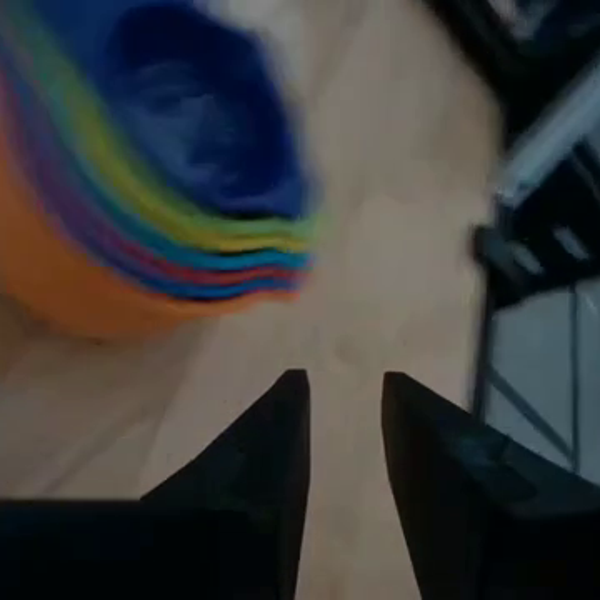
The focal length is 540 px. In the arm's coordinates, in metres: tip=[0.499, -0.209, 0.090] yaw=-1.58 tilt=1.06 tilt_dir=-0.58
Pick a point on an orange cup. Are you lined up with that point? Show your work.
Orange cup: at (50, 275)
Going straight down, the gripper lands at: (144, 462)
Gap right in the image ≈ -0.047 m
Gap up in the image ≈ 0.033 m
Image right, in the arm's axes = (cos(yaw), sin(yaw)) = (cos(-1.58), sin(-1.58)) = (-0.009, -1.000)
Image up, in the arm's axes = (-sin(yaw), cos(yaw)) = (1.000, -0.009)
Move = gap right × image right + gap up × image up = -0.047 × (-0.009, -1.000) + 0.033 × (1.000, -0.009) = (0.033, 0.047) m
Target = tip + move = (0.499, -0.209) + (0.033, 0.047) = (0.532, -0.162) m
Length of the move = √(0.033² + 0.047²) = 0.057 m
Lined up (within 0.02 m)? 0.057 ≥ 0.02, so no
